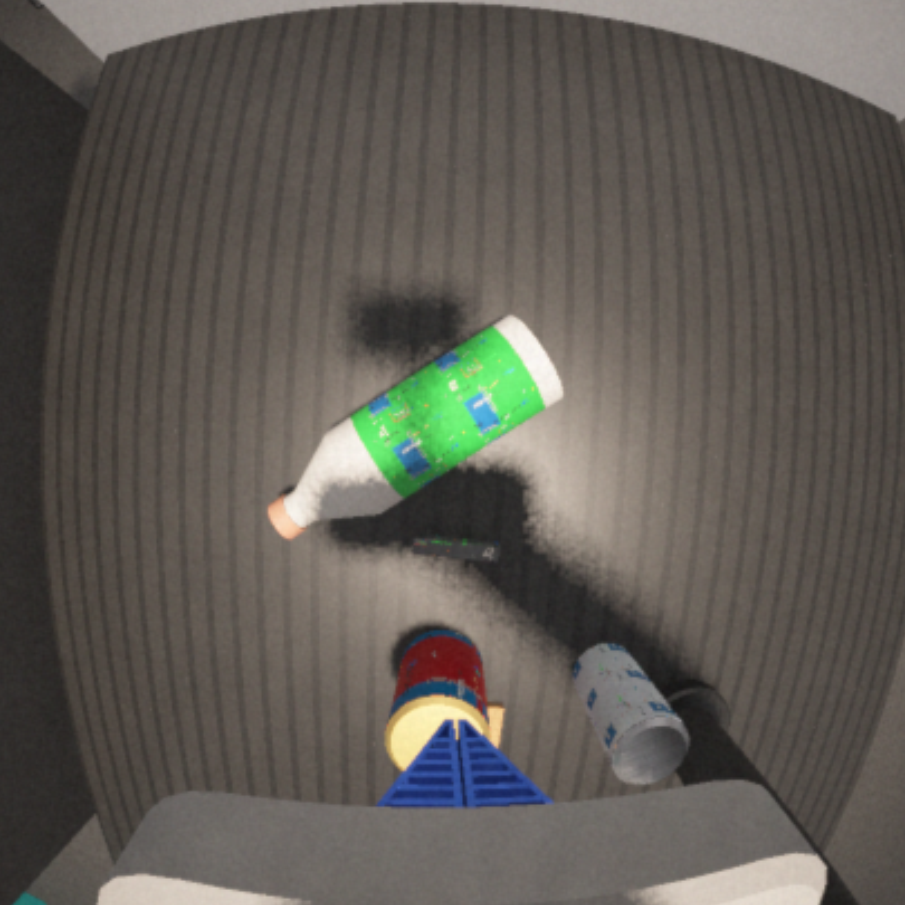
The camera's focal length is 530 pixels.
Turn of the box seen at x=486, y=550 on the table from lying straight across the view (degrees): 6
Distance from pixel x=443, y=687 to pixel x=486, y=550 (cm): 11.5
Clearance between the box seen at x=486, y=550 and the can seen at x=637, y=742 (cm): 10.9
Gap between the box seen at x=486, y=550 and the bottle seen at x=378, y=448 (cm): 3.2
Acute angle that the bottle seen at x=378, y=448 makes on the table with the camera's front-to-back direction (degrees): 55
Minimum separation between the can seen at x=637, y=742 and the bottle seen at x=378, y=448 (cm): 18.6
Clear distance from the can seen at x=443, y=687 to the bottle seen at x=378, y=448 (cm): 10.5
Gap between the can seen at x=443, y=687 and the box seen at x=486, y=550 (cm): 6.2
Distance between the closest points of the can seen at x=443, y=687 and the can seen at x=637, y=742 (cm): 7.6
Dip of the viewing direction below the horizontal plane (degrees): 88
